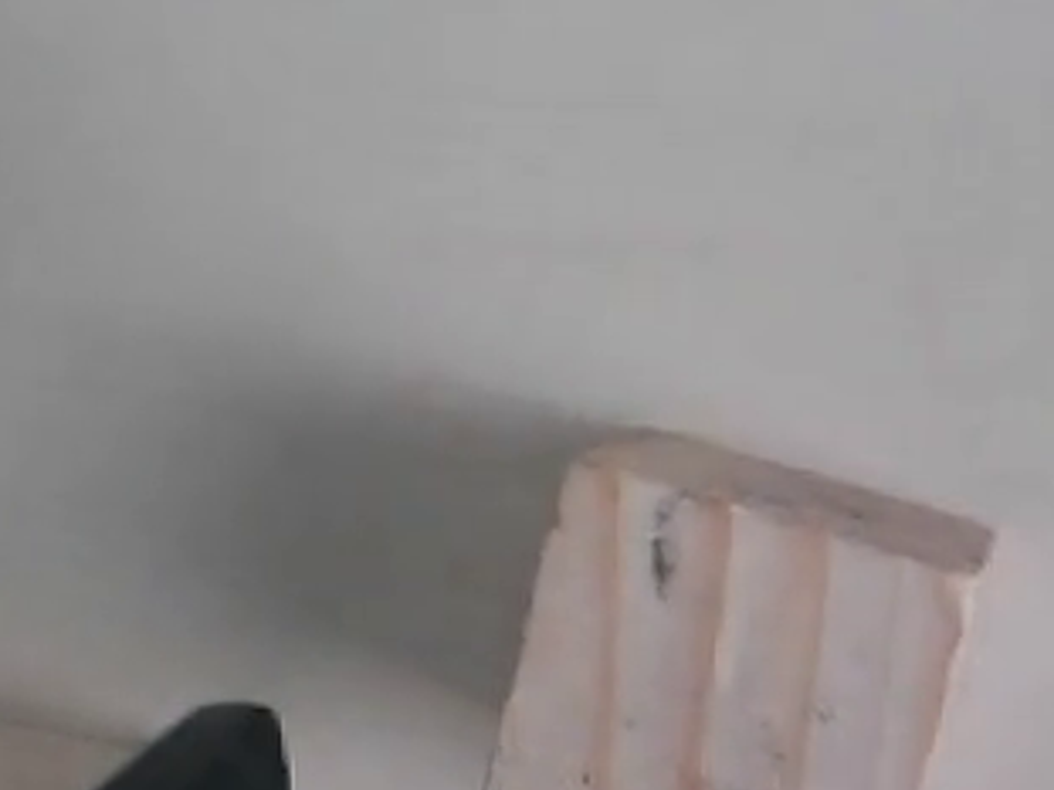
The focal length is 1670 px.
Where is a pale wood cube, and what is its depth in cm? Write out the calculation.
Location: (720, 734)
Endpoints: (527, 648), (928, 762)
Size in pixels = √((928 - 527)² + (762 - 648)²) = 417 px
True size ≈ 4.8 cm
Depth = focal length × true size / size in pixels = 1670 × 4.8 / 417 = 19.2 cm
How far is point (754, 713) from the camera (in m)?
0.189
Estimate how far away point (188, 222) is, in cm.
26.3
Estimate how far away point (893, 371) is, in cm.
23.6
